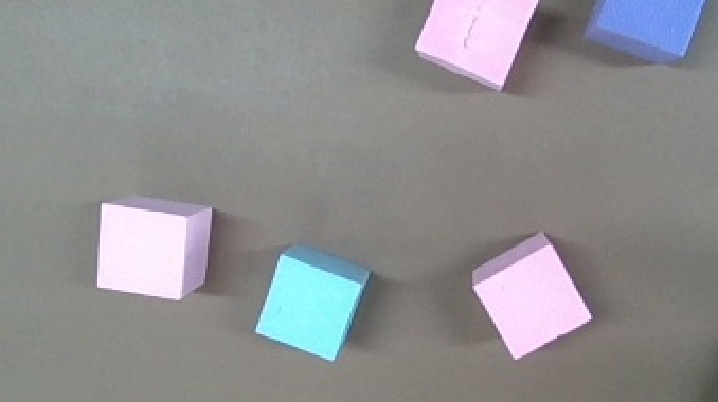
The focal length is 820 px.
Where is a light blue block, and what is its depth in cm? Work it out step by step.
Location: (316, 293)
Opposite edges: (271, 286), (353, 316)
Size in pixels = √((353 - 271)² + (316 - 286)²) = 87 px
Real size ≈ 6.0 cm
Depth = focal length · real size / size in pixels = 820 · 6.0 / 87 = 56.6 cm
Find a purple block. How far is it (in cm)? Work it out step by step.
Location: (155, 240)
Opposite edges: (101, 241), (206, 254)
Size in pixels = √((206 - 101)² + (254 - 241)²) = 106 px
Real size ≈ 7.3 cm
Depth = focal length · real size / size in pixels = 820 · 7.3 / 106 = 56.5 cm
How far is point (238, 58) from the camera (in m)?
0.599
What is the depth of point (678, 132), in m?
0.597
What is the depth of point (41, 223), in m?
0.629
